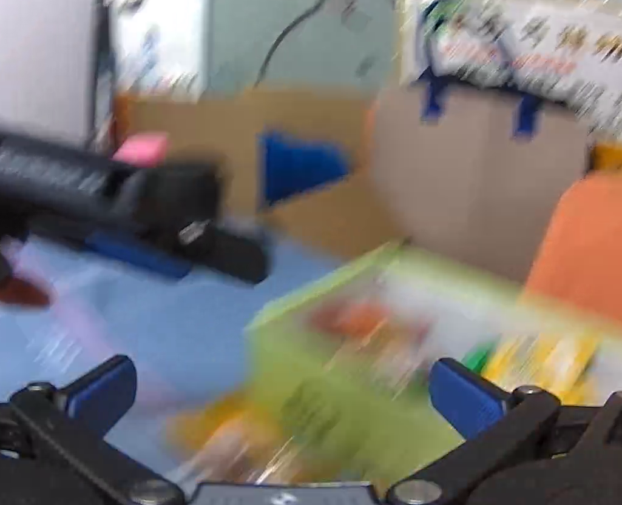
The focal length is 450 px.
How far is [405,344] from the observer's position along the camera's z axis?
0.302m

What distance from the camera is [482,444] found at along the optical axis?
0.070 m

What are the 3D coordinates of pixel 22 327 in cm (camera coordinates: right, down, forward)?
(-28.4, 7.5, 37.8)

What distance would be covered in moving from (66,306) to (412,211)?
651 millimetres

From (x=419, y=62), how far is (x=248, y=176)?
0.639 meters

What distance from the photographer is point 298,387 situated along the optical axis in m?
0.269

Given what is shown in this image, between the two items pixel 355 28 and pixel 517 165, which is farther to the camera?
pixel 355 28

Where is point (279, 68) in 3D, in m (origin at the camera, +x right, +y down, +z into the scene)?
(-0.097, -0.591, 1.374)

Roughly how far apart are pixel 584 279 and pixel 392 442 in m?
0.514

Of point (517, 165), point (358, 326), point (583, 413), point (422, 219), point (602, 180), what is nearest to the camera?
point (583, 413)

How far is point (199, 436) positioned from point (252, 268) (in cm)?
13.0

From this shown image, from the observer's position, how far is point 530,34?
84.2cm

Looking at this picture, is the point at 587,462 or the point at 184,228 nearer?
the point at 587,462

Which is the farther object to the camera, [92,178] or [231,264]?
[231,264]

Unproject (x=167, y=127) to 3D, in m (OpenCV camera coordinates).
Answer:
(-0.238, -0.210, 0.708)

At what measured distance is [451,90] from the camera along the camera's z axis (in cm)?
77.6

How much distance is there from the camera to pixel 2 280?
0.161 m

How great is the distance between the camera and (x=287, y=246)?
59.6 centimetres

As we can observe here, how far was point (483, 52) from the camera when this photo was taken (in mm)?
921

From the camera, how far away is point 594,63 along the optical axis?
768 mm

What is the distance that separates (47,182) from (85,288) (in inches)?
15.02

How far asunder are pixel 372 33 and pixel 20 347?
113.4 centimetres

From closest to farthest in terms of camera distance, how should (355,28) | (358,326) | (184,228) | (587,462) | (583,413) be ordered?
(587,462) → (583,413) → (184,228) → (358,326) → (355,28)
